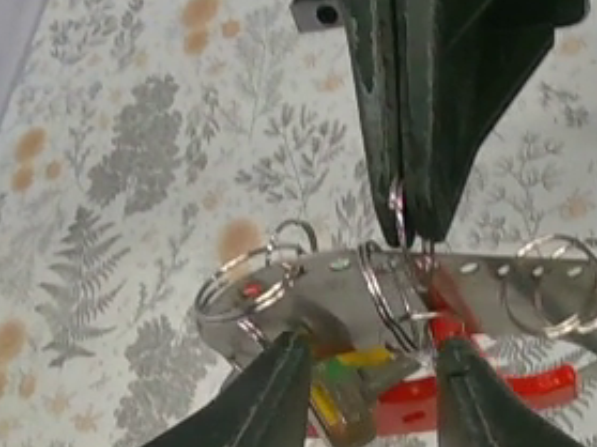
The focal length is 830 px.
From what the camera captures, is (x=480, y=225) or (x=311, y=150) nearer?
(x=480, y=225)

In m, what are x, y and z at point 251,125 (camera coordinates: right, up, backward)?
(-0.039, 0.085, -0.737)

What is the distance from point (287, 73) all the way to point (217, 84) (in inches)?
2.94

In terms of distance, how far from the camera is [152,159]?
77.6 cm

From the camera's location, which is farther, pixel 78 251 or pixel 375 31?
pixel 78 251

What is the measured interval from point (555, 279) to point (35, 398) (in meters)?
0.627

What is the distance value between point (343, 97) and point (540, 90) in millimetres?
169

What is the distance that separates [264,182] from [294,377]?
0.576 metres

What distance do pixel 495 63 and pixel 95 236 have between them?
620mm

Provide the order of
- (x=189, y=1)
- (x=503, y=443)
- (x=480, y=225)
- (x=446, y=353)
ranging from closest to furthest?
(x=503, y=443) < (x=446, y=353) < (x=480, y=225) < (x=189, y=1)

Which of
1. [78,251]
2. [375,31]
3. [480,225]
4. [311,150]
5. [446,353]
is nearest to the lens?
[446,353]

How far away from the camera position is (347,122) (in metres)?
0.687

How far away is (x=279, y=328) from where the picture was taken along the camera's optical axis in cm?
16.9

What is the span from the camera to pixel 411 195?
0.154 m

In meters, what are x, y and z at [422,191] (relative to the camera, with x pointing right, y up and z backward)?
(0.023, 0.006, -0.153)

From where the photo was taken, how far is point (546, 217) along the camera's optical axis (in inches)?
22.18

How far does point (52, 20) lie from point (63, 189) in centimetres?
24.3

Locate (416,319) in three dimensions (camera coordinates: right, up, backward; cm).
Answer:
(2.3, -1.9, -16.1)

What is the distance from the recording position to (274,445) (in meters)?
0.106

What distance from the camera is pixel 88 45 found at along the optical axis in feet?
2.962

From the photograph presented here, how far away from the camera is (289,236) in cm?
66.3

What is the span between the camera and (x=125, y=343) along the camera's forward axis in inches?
27.27
